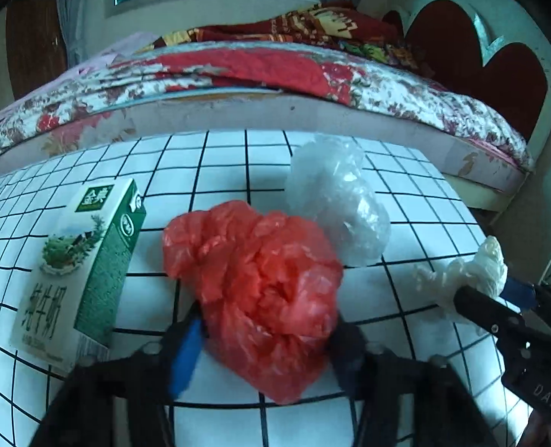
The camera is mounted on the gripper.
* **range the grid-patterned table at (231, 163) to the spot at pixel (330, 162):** 114 mm
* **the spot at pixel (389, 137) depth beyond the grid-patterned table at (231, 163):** 135 mm
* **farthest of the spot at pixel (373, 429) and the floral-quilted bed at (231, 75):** the floral-quilted bed at (231, 75)
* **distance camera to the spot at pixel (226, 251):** 99 mm
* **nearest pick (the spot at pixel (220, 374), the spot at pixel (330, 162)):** the spot at pixel (220, 374)
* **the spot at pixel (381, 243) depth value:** 130 mm
